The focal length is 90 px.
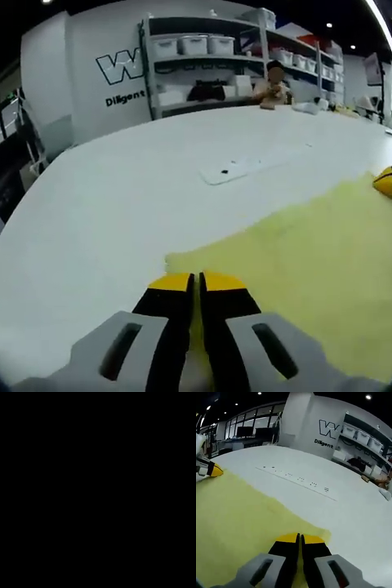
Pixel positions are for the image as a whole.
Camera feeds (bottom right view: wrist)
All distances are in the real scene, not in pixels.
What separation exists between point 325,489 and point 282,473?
0.478 ft

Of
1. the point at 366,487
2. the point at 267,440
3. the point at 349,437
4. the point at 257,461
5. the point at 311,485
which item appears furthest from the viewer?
the point at 267,440

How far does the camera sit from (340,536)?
0.394 feet

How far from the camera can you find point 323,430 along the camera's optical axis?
5.996 ft

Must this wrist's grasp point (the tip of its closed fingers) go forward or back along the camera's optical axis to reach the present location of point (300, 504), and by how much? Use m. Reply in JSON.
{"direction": "forward", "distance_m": 0.051}

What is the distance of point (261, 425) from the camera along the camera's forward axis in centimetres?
283.2

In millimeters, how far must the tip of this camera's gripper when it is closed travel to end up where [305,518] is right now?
25

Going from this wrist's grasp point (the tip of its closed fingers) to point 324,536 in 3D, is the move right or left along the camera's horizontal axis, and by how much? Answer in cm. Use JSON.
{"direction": "right", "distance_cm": 3.2}

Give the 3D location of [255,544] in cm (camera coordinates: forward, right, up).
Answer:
(8.5, -5.1, -6.8)

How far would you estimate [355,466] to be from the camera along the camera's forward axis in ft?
4.608

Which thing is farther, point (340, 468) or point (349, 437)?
point (349, 437)

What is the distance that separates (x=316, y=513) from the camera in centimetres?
15.9

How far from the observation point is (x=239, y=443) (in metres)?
1.529

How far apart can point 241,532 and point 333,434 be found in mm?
2524

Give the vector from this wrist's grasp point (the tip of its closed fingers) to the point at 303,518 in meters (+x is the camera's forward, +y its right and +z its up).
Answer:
(0.021, 0.001, 0.012)

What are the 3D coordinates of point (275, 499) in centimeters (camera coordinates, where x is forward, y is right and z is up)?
(16.7, -3.6, -1.9)

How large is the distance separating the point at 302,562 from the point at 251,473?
26.2cm

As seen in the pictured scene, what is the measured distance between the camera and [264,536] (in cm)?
9.9

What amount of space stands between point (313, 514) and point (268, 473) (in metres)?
0.190

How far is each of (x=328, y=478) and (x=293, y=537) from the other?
29.2 centimetres

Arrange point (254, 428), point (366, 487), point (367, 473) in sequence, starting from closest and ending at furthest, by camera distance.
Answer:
point (366, 487), point (367, 473), point (254, 428)

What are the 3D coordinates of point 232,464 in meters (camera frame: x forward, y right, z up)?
(0.287, -0.261, 0.109)

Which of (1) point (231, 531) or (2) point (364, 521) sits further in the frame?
(2) point (364, 521)

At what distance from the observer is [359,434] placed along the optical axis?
1068mm

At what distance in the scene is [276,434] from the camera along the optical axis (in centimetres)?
198.8

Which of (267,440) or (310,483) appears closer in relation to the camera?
(310,483)

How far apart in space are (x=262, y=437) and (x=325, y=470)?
8.312 ft
